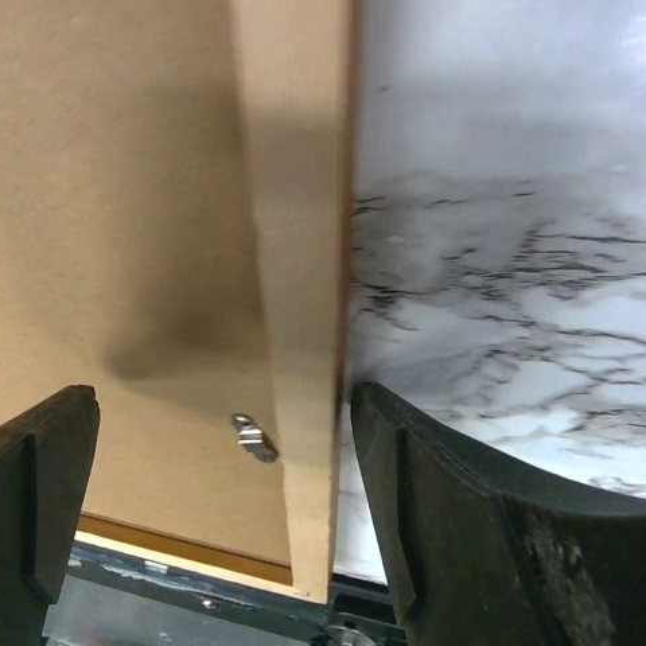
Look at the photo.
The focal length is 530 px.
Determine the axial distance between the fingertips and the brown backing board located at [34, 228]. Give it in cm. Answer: 2.5 centimetres.
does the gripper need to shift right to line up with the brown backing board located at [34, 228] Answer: Nope.
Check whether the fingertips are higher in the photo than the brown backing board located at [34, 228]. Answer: Nope.
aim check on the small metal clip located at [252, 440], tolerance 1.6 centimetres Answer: Nope.
